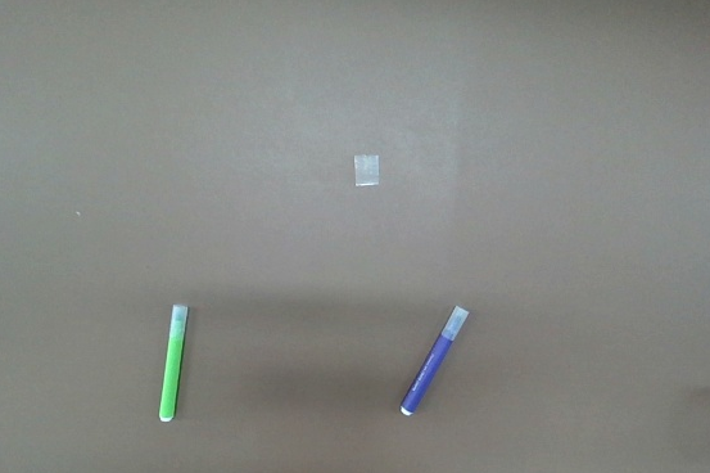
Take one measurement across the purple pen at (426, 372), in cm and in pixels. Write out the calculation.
Actual size ≈ 13.5 cm
Endpoints: (404, 412), (463, 308)
Size in the image = √((463 - 404)² + (412 - 308)²) = 120 px
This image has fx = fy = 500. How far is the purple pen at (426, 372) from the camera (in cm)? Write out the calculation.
Distance = focal length × actual size / size in the image = 500 × 13.5 / 120 = 56.2 cm
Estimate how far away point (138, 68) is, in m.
0.499
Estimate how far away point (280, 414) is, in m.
0.580
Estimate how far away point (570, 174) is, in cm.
51.5
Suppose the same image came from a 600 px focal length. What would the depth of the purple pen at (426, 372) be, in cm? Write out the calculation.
Distance = focal length × actual size / size in the image = 600 × 13.5 / 120 = 67.5 cm
